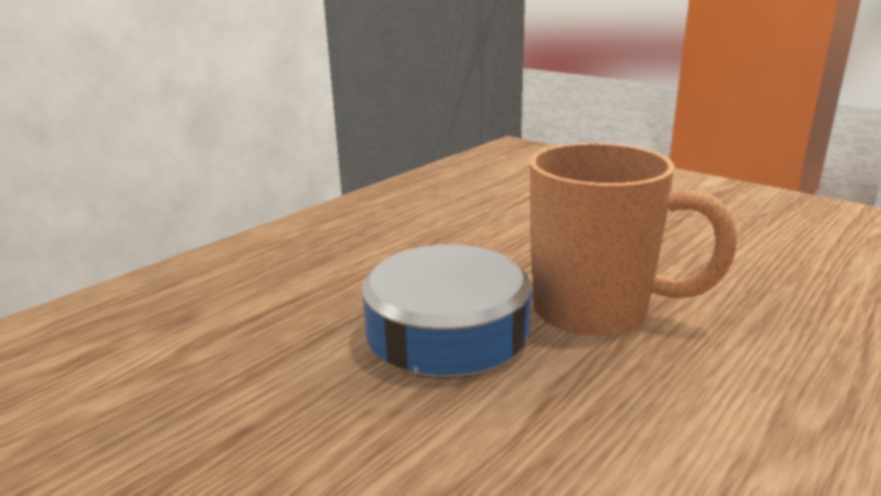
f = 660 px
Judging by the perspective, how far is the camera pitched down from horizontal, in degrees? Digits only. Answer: 25
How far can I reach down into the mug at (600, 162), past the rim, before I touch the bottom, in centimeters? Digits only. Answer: 8.1
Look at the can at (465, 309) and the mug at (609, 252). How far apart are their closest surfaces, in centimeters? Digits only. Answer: 0.9
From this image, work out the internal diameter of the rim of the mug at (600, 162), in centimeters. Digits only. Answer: 6.6
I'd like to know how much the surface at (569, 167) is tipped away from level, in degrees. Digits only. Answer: 89
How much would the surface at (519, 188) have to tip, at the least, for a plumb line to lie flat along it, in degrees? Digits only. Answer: 90
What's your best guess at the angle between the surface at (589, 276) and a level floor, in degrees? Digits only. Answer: 86
